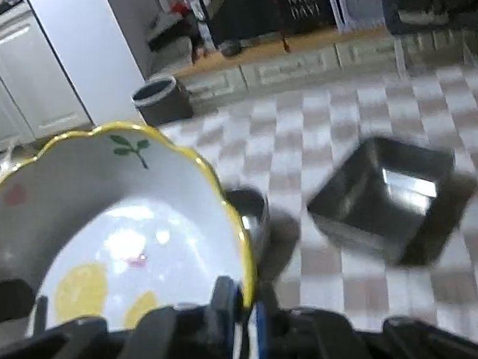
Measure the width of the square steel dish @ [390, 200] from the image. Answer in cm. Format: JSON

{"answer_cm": 10.0}

